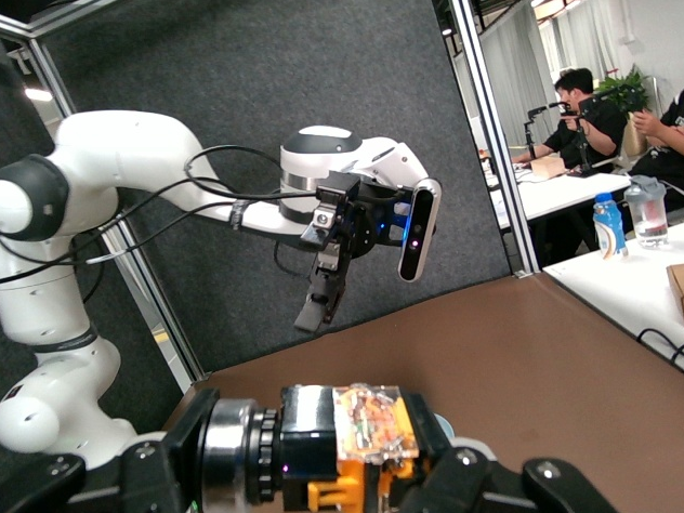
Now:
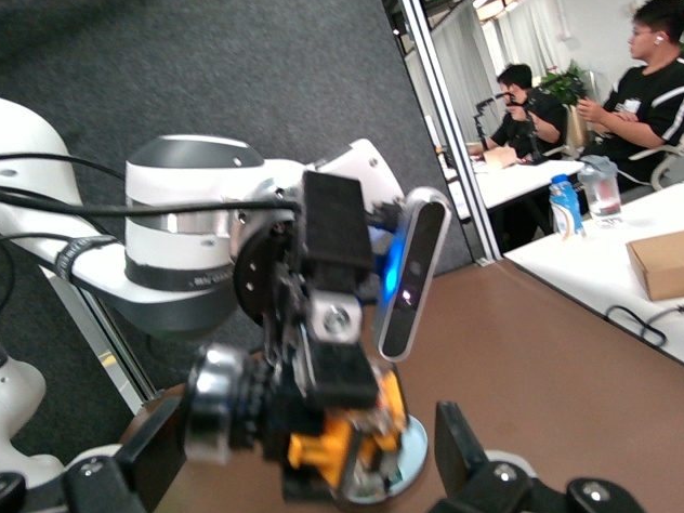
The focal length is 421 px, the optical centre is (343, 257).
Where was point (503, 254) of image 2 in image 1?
[542, 268]
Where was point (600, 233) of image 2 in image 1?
[643, 253]
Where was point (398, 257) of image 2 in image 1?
moved
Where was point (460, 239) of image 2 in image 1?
[499, 250]
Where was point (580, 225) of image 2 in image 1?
[623, 245]
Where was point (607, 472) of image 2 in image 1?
[622, 483]
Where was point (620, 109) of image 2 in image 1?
[680, 123]
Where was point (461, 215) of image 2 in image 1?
[501, 225]
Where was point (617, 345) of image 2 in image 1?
[647, 367]
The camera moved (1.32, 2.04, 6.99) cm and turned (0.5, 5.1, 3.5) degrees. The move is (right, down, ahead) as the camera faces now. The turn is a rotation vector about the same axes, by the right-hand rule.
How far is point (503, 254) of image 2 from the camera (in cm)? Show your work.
In image 1: (542, 268)
Lens distortion: small
Corrected for the turn = (542, 268) rotated by (-0.5, -5.1, -3.5) degrees = (498, 261)
Parallax in y = 261 - 254 = 7 px, too small to triangulate
Depth by eye ≈ 130.0 cm
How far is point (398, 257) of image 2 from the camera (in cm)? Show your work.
In image 1: it moved, so can't triangulate
Depth by eye ≈ 27.0 cm
